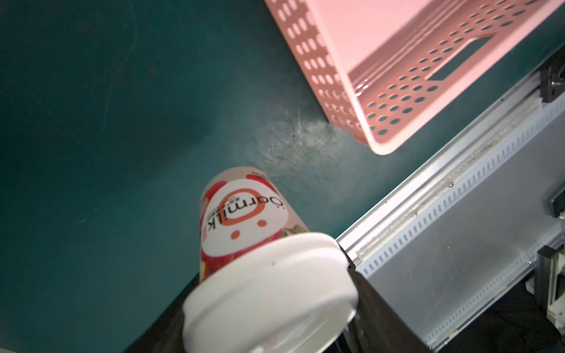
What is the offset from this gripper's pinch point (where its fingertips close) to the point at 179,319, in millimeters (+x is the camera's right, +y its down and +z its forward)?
(-33, -5, -30)

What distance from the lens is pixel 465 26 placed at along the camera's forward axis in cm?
21.5

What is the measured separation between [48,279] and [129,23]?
25.1 cm

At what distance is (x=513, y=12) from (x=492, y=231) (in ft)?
1.34

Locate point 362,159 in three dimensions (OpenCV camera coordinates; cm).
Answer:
(11.2, -1.5, 26.7)

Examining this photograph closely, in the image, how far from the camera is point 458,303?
1.529 feet

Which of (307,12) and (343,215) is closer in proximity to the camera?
(307,12)

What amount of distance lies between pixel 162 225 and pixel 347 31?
279 millimetres

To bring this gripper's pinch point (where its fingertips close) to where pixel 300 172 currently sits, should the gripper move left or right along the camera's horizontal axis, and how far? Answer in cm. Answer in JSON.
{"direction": "right", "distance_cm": 2.5}

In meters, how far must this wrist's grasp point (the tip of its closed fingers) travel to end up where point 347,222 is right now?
0.23

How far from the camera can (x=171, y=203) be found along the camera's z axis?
0.704 feet

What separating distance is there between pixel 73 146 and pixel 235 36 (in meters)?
0.17

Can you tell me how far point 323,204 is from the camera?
0.27 metres

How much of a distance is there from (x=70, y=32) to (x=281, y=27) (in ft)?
0.55

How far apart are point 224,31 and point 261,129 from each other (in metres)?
0.09

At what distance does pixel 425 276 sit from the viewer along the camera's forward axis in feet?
1.28

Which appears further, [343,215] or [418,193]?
[418,193]

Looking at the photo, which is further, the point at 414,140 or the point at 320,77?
the point at 414,140

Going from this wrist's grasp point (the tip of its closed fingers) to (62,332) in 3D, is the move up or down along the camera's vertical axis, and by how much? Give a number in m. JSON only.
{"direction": "down", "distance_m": 0.123}

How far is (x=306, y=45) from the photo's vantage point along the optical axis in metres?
0.17

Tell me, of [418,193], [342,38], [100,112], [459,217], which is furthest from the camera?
[459,217]

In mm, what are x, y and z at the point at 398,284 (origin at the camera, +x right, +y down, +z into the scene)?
(227, 202, 376)

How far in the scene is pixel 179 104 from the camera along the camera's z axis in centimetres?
18.7

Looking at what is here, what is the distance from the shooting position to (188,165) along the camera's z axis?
207 millimetres

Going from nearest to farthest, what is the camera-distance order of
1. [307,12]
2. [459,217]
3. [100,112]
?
[307,12] < [100,112] < [459,217]

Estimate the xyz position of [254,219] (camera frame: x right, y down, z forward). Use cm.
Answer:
(-1.0, 1.7, 7.7)

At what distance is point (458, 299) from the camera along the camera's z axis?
0.46m
